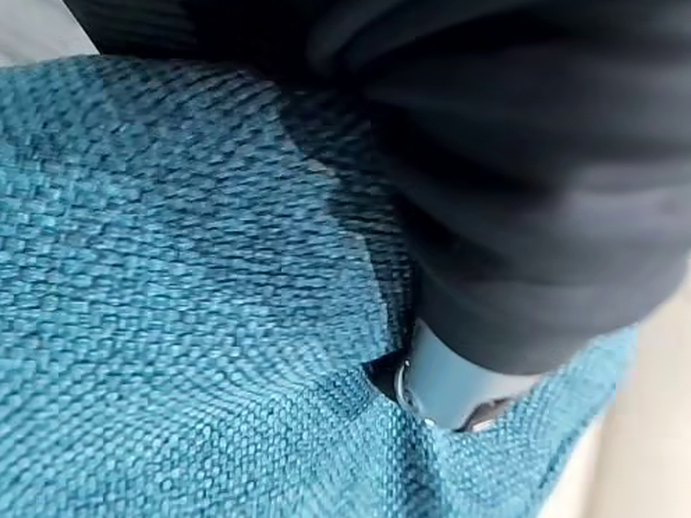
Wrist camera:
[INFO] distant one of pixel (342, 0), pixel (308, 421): pixel (308, 421)
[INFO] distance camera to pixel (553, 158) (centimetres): 6.2
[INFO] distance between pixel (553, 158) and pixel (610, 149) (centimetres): 0.7
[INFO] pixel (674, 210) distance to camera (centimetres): 6.6
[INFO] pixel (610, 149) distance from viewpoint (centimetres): 5.9
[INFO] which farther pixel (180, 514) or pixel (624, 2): pixel (180, 514)
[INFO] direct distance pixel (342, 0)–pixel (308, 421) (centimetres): 7.5
